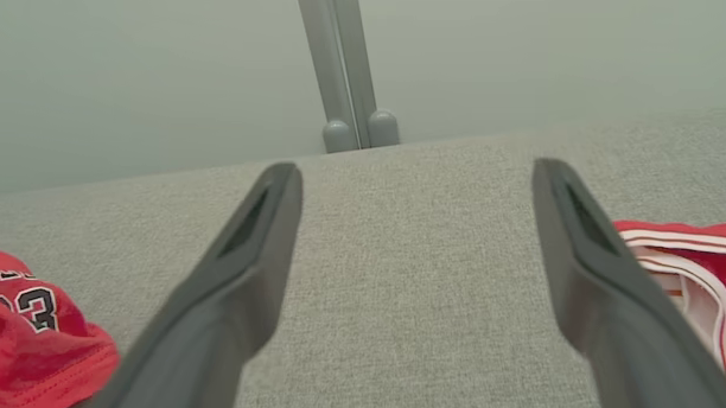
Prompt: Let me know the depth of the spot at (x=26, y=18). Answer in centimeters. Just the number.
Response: 71.2

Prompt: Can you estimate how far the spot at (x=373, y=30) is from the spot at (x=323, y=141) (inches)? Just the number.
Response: 6.7

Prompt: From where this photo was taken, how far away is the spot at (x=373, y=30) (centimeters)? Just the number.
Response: 72.1

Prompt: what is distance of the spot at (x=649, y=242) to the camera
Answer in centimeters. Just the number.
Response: 27.7

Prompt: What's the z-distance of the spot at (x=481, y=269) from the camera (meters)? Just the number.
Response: 0.315

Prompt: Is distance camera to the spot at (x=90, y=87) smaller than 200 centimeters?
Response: Yes

